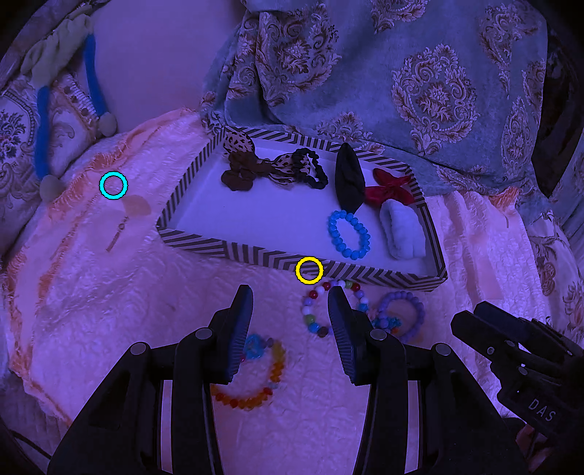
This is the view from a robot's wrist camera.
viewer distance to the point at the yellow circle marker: 22.4 cm
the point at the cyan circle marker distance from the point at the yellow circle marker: 34.5 cm
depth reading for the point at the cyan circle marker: 28.6 cm
